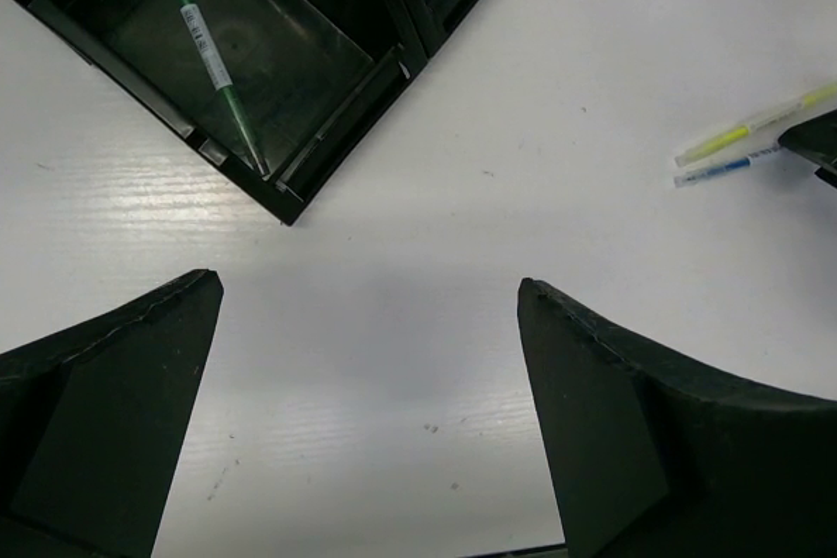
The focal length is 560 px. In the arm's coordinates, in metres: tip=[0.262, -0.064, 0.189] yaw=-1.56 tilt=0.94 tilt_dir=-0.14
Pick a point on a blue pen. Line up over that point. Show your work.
Blue pen: pixel (715, 171)
Going straight down, the gripper lands at: (318, 265)
Error right in the picture ≈ 0.267 m
Error up in the picture ≈ 0.063 m
Picture right, in the arm's axes = (cos(yaw), sin(yaw)) = (cos(-1.56), sin(-1.56)) = (0.011, -1.000)
Picture up, in the arm's axes = (-sin(yaw), cos(yaw)) = (1.000, 0.011)
Move = error right · picture right + error up · picture up = 0.267 · (0.011, -1.000) + 0.063 · (1.000, 0.011) = (0.066, -0.266) m
New position = tip + move = (0.262, -0.064) + (0.066, -0.266) = (0.328, -0.330) m
Distance to move = √(0.066² + (-0.266)²) = 0.274 m
Lined up to begin with (within 0.02 m)? 0.274 ≥ 0.02, so no
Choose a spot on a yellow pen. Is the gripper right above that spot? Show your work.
Yellow pen: pixel (825, 93)
Going straight down, the gripper lands at: (318, 265)
Error right in the picture ≈ 0.354 m
Error up in the picture ≈ 0.121 m
Picture right, in the arm's axes = (cos(yaw), sin(yaw)) = (cos(-1.56), sin(-1.56)) = (0.011, -1.000)
Picture up, in the arm's axes = (-sin(yaw), cos(yaw)) = (1.000, 0.011)
Move = error right · picture right + error up · picture up = 0.354 · (0.011, -1.000) + 0.121 · (1.000, 0.011) = (0.125, -0.353) m
New position = tip + move = (0.262, -0.064) + (0.125, -0.353) = (0.387, -0.417) m
Distance to move = √(0.125² + (-0.353)²) = 0.374 m
Lined up (within 0.02 m)? 0.374 ≥ 0.02, so no
